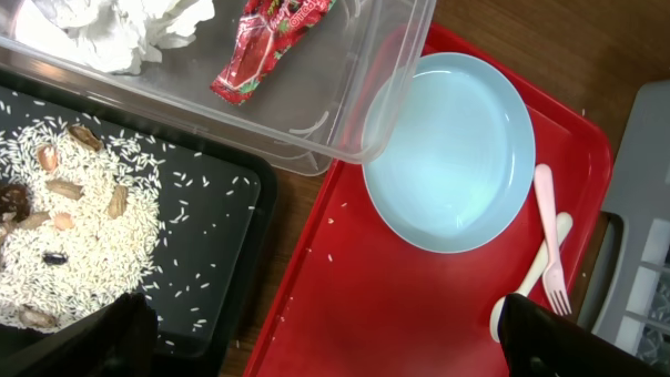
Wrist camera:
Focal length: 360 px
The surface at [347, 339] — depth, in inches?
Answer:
13.1 in
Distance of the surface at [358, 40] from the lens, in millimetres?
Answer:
321 mm
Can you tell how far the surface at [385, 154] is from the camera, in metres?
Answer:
0.331 m
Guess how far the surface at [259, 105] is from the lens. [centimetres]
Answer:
29.9 cm
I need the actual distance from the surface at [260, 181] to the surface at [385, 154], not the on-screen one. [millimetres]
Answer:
115 mm
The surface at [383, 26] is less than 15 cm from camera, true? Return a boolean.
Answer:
false
